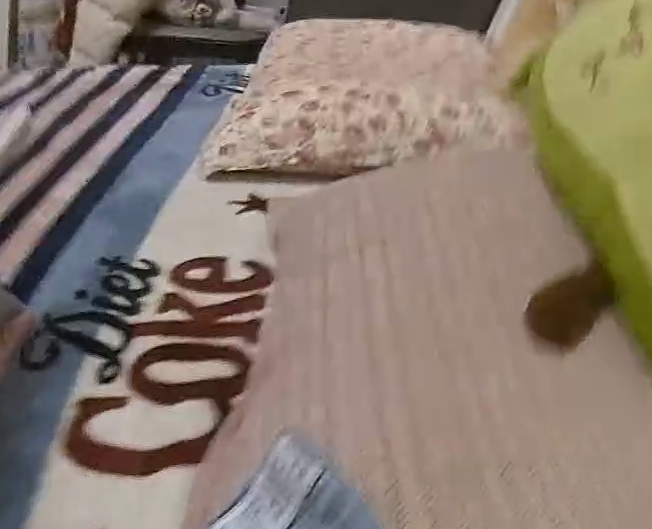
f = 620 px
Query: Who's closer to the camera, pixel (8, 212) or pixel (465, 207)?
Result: pixel (465, 207)
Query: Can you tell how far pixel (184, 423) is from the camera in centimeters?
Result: 34.2 centimetres
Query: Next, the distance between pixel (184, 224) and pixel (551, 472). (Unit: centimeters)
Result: 40.4 centimetres
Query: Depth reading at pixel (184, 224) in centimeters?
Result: 54.8 centimetres
